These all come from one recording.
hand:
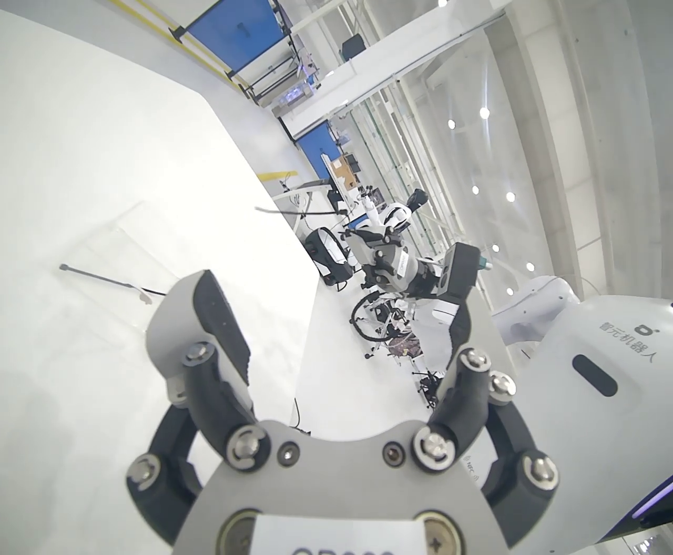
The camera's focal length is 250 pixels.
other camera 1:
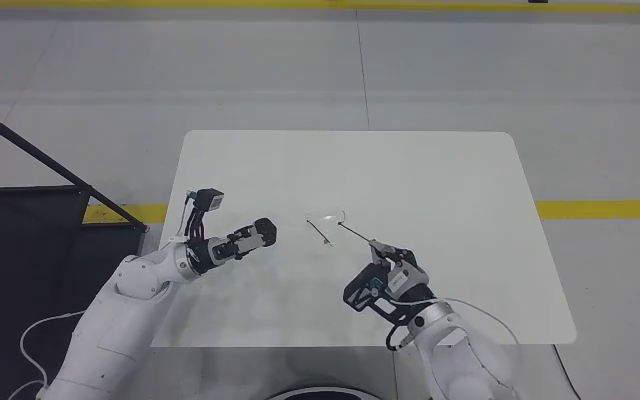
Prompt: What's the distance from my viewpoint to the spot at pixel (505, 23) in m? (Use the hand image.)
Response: 2.94 m

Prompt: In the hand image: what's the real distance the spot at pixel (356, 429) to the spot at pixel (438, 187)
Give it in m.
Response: 5.26 m

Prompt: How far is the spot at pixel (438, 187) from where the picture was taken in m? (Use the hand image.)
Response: 5.60 m

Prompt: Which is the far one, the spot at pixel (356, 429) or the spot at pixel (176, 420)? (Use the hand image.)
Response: the spot at pixel (356, 429)

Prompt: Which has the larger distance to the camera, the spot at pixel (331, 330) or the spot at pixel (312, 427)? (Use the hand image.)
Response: the spot at pixel (331, 330)

